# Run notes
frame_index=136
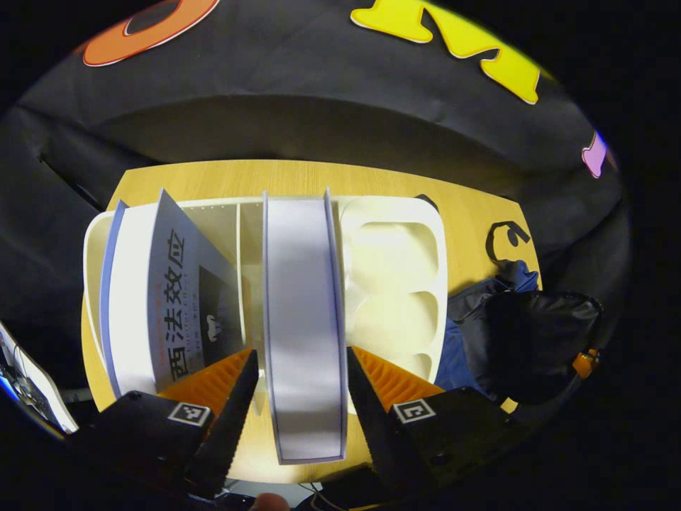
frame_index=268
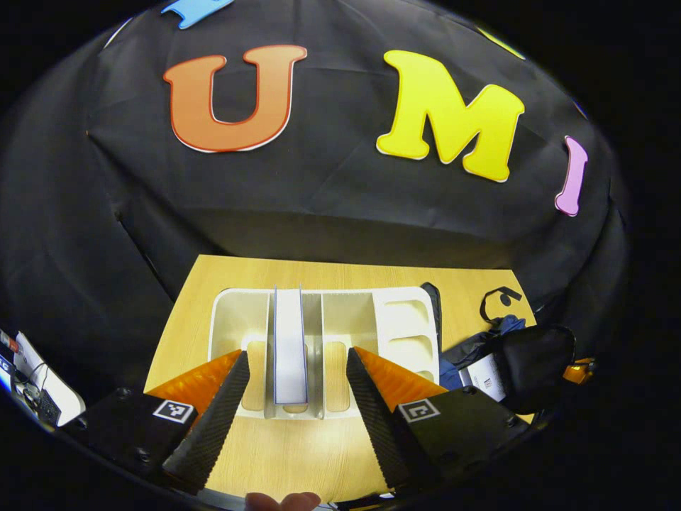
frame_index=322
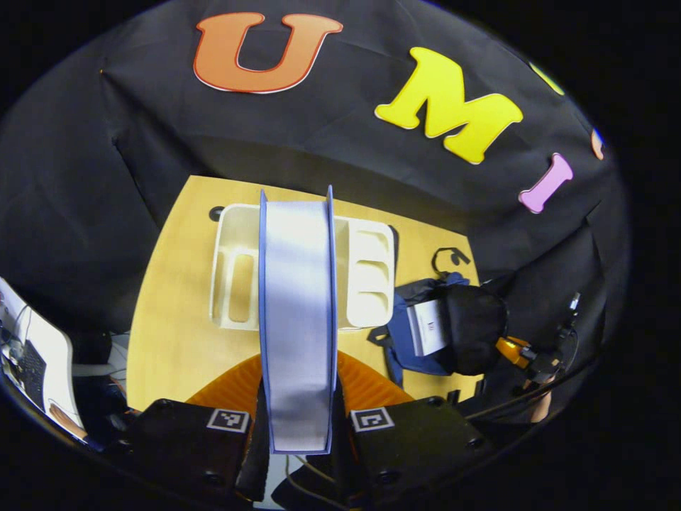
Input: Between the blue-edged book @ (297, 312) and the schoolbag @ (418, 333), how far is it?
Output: approx. 22.2 in
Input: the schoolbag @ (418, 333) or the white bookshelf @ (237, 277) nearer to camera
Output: the white bookshelf
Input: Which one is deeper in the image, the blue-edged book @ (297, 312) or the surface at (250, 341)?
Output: the surface at (250, 341)
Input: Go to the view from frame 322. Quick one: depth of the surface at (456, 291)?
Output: approx. 23.3 in
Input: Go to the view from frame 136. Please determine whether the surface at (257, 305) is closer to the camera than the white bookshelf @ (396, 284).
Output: nope
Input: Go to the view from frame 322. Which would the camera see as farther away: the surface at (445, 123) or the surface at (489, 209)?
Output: the surface at (489, 209)
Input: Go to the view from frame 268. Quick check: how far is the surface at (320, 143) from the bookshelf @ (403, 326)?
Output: approx. 15.6 in
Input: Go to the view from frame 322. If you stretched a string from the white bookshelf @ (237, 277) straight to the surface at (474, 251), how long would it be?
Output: approx. 38.0 in
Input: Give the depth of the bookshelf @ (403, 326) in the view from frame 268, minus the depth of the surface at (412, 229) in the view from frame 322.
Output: -18.7 in
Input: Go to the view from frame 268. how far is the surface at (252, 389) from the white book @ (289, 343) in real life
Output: approx. 9.5 in
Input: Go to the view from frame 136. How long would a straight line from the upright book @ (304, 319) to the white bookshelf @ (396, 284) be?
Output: approx. 4.1 in
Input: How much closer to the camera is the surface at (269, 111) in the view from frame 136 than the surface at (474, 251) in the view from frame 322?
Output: 25.2 in
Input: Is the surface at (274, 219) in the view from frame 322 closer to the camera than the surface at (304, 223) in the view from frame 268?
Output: yep
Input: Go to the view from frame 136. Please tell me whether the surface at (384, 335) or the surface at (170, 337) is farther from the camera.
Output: the surface at (384, 335)
